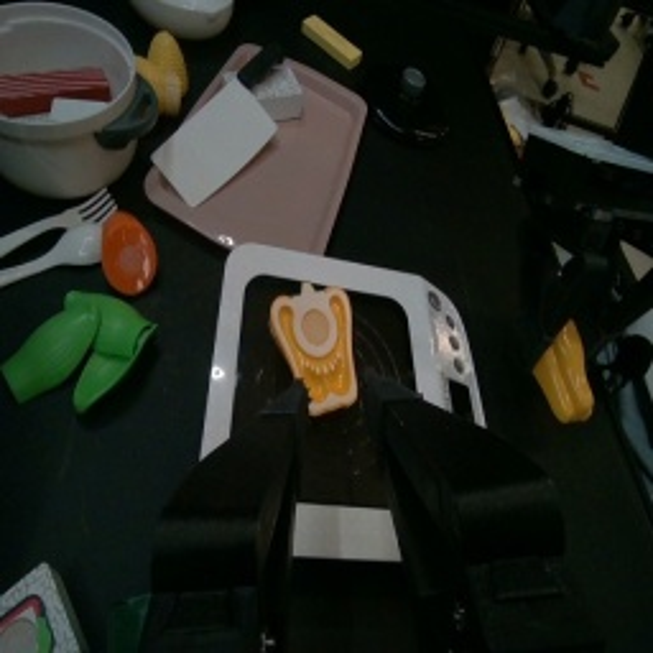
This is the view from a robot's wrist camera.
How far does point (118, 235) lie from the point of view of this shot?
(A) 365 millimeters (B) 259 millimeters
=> B
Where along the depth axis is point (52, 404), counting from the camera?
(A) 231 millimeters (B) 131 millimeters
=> A
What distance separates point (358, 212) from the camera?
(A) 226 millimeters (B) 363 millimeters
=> B
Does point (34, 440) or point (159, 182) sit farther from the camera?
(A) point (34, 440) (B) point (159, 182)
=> B
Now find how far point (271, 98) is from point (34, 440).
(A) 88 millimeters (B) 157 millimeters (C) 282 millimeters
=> C
